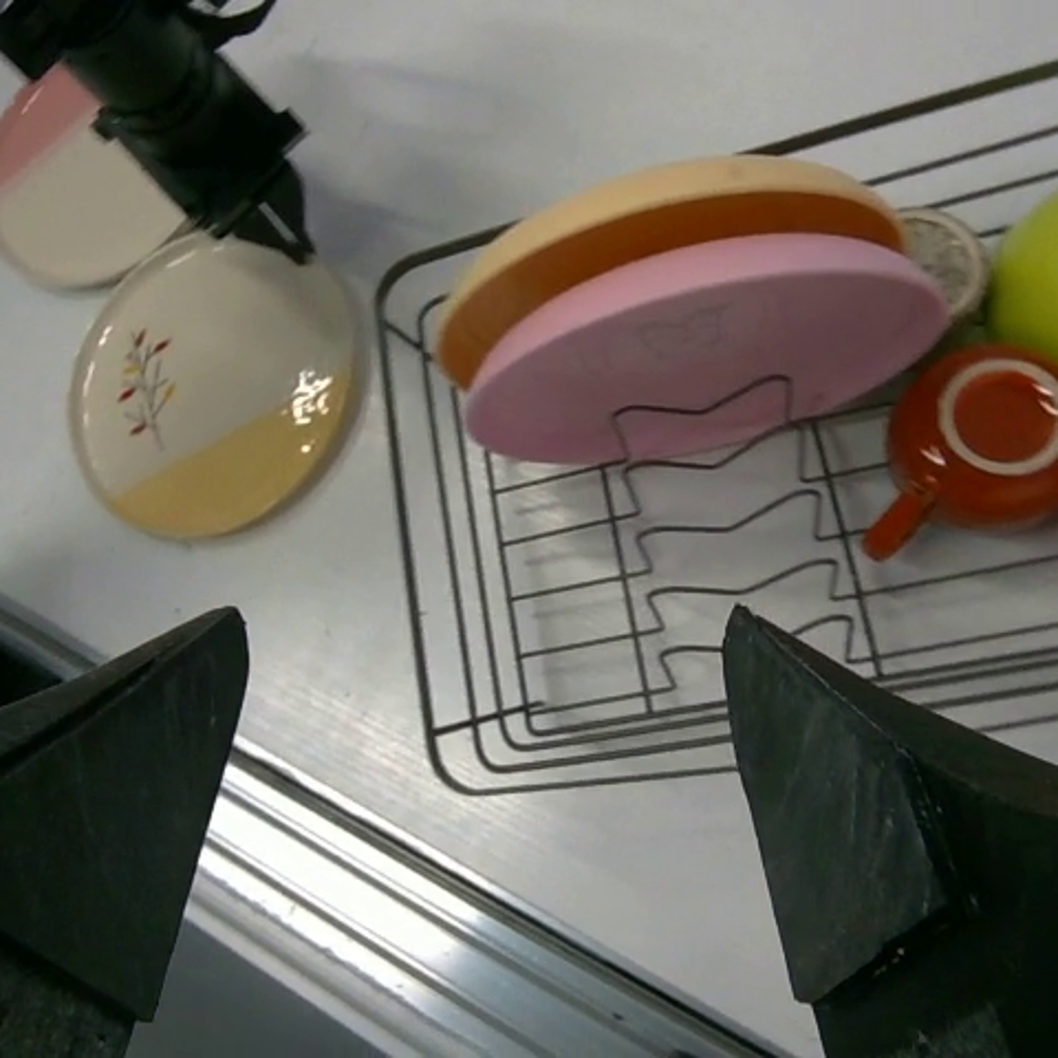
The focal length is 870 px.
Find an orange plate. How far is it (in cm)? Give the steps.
Pixel: (666, 208)
Edge pixels: (446, 312), (858, 183)
Size in pixels = √((858 - 446)² + (312 - 183)²) = 432 px
Real size ≈ 15.2 cm
Depth = focal length × real size / size in pixels = 870 × 15.2 / 432 = 30.6 cm
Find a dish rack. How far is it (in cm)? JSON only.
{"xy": [574, 589], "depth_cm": 46.8}
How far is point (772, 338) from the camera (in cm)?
34.2
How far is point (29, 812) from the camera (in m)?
0.08
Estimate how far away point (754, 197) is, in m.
0.28
